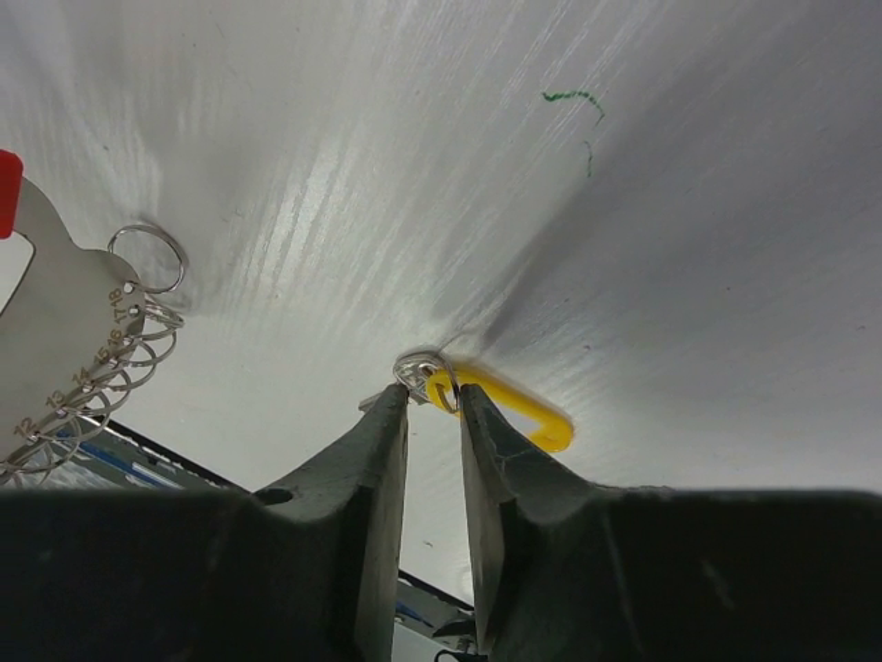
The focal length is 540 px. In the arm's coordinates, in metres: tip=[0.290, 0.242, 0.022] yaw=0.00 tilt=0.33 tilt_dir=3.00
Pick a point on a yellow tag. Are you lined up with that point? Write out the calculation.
Yellow tag: pixel (534, 419)
Where the gripper would land: (448, 358)
Gap right in the picture ≈ 0.028 m
Gap up in the picture ≈ -0.017 m
Picture right, in the arm's axes = (cos(yaw), sin(yaw)) = (cos(0.00), sin(0.00)) = (1.000, 0.000)
Picture up, in the arm's axes = (-sin(yaw), cos(yaw)) = (0.000, 1.000)
Move = gap right · picture right + gap up · picture up = 0.028 · (1.000, 0.000) + (-0.017) · (0.000, 1.000) = (0.028, -0.017) m
Goal = tip + move = (0.290, 0.242) + (0.028, -0.017) = (0.318, 0.225) m
Distance to move = √(0.028² + (-0.017)²) = 0.033 m
Lined up (within 0.02 m)? 0.033 ≥ 0.02, so no
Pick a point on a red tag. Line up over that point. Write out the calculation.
Red tag: pixel (10, 164)
Where the gripper would land: (448, 358)
Gap right in the picture ≈ -0.095 m
Gap up in the picture ≈ 0.060 m
Picture right, in the arm's axes = (cos(yaw), sin(yaw)) = (cos(0.00), sin(0.00)) = (1.000, 0.000)
Picture up, in the arm's axes = (-sin(yaw), cos(yaw)) = (0.000, 1.000)
Move = gap right · picture right + gap up · picture up = -0.095 · (1.000, 0.000) + 0.060 · (0.000, 1.000) = (-0.095, 0.060) m
Goal = tip + move = (0.290, 0.242) + (-0.095, 0.060) = (0.195, 0.302) m
Distance to move = √((-0.095)² + 0.060²) = 0.112 m
Lined up to begin with (within 0.02 m)? 0.112 ≥ 0.02, so no
